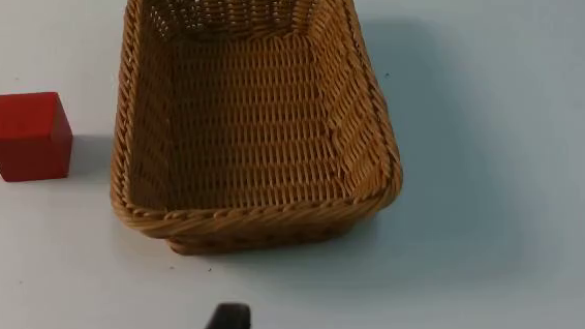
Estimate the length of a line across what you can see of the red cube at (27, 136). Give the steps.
Actual size: about 6.8 cm
Endpoints: (25, 94), (31, 180)
Size in pixels = sqrt((31 - 25)^2 + (180 - 94)^2) = 86 px
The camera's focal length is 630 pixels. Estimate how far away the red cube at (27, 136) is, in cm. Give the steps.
Depth = focal length * actual size / size in pixels = 630 * 6.8 / 86 = 49.8 cm
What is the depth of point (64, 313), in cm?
43.3
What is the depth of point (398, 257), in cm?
46.2
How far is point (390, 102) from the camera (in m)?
0.572
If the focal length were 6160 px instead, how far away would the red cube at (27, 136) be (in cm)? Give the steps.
Depth = focal length * actual size / size in pixels = 6160 * 6.8 / 86 = 487.1 cm
